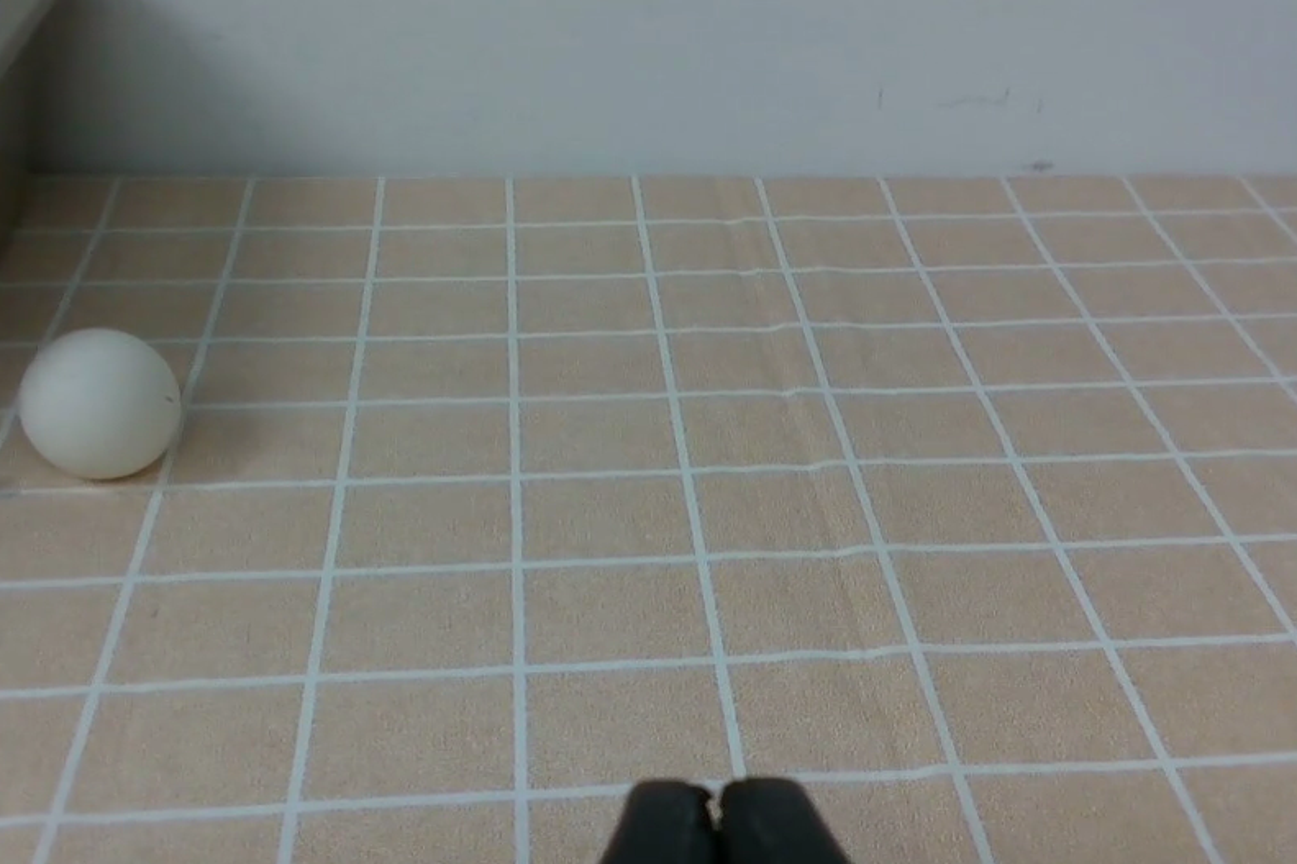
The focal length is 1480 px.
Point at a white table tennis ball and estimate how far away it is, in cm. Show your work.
Pixel: (99, 400)
Edge pixels: (66, 472), (133, 337)
Size in the image = √((133 - 66)² + (472 - 337)²) = 151 px
Real size ≈ 4.0 cm
Distance = focal length × real size / size in the image = 1480 × 4.0 / 151 = 39.2 cm
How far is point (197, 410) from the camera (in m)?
0.441
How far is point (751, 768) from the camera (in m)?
0.329
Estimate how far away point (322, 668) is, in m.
0.354
